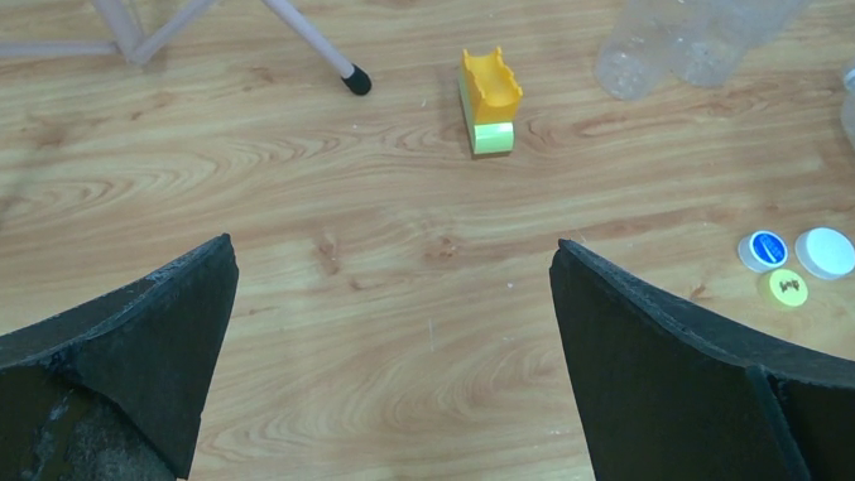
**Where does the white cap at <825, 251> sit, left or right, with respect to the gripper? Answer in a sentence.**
To center on the white cap at <825, 251>, the arm must translate right.

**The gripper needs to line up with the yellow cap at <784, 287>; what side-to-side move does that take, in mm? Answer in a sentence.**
The side offset from the fingertips to the yellow cap at <784, 287> works out to 292 millimetres right.

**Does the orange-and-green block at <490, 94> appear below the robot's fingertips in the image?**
No.

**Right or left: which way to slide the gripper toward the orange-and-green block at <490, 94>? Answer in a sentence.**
Aligning the TCP with the orange-and-green block at <490, 94> requires a shift to the right.

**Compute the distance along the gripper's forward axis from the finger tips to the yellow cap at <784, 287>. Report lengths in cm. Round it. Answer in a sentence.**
Only counting the approach direction, the yellow cap at <784, 287> is forward of the fingertip plane by 12 centimetres.

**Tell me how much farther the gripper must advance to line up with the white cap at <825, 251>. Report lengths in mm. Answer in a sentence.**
Measured along the approach axis, the fingertips are short of the white cap at <825, 251> by 145 millimetres.

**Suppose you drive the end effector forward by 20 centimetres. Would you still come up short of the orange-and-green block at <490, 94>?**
yes

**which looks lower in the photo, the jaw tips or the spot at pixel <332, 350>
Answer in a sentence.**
In the photo, the spot at pixel <332, 350> appears lower than the jaw tips.

